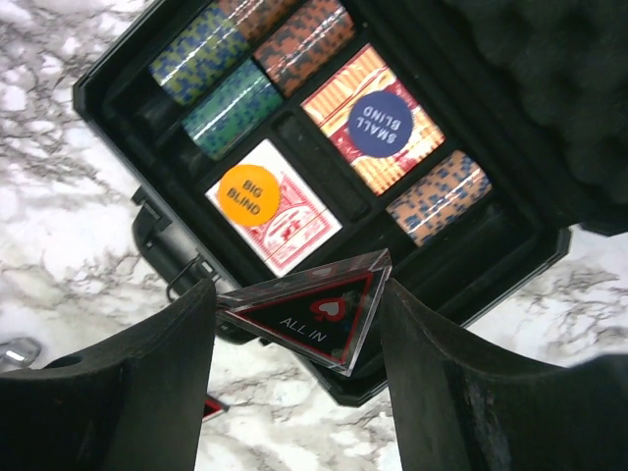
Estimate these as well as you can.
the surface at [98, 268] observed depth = 34.8 centimeters
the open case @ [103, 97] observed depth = 28.4 centimeters
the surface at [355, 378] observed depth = 31.1 centimeters
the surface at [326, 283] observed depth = 14.0 centimeters
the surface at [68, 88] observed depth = 32.2 centimeters
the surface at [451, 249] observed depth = 31.7 centimeters
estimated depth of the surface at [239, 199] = 29.8 centimeters
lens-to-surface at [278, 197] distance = 29.8 centimeters
